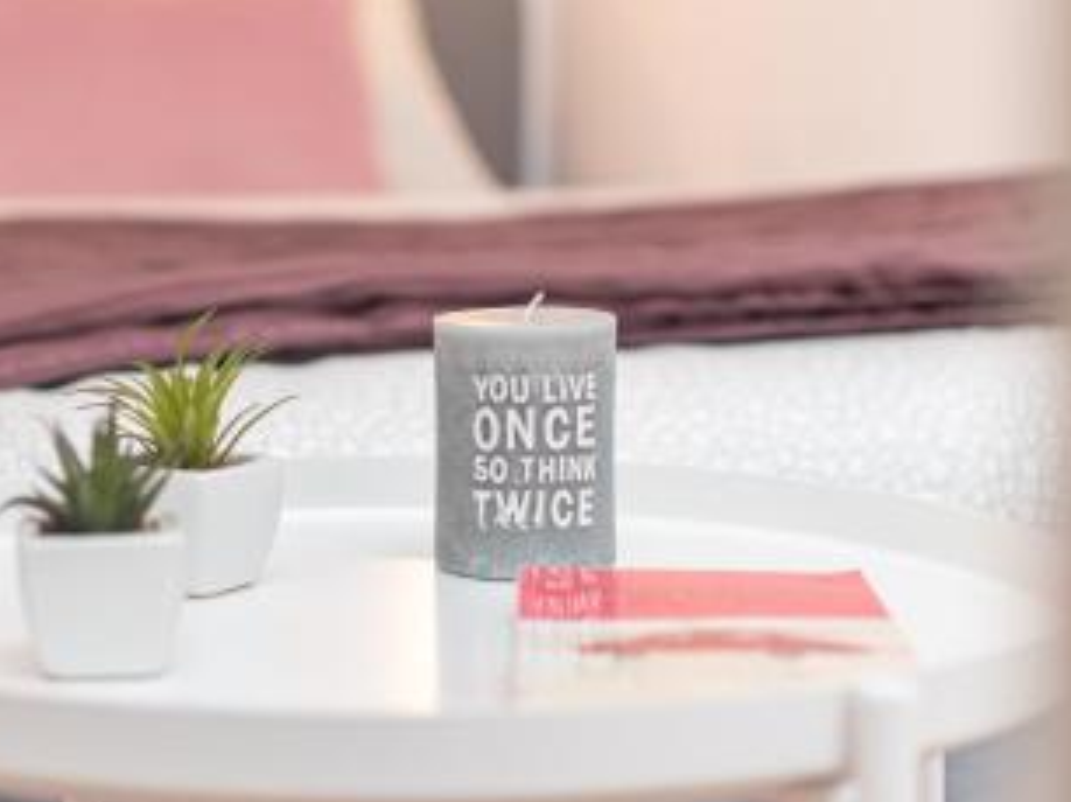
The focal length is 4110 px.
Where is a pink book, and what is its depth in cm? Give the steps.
Position in the image: (698, 632)
Endpoints: (519, 635), (897, 628)
Size in pixels = √((897 − 519)² + (635 − 628)²) = 378 px
True size ≈ 14.1 cm
Distance = focal length × true size ÷ size in pixels = 4110 × 14.1 ÷ 378 = 153.3 cm
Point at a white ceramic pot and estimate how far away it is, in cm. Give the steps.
Position in the image: (103, 600)
Endpoints: (22, 600), (183, 604)
Size in pixels = √((183 − 22)² + (604 − 600)²) = 161 px
True size ≈ 5.8 cm
Distance = focal length × true size ÷ size in pixels = 4110 × 5.8 ÷ 161 = 148.1 cm
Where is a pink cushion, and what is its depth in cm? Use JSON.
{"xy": [103, 85], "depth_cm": 356.9}
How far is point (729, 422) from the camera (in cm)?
211.2
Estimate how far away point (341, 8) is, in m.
3.78
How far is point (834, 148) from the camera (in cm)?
399.2
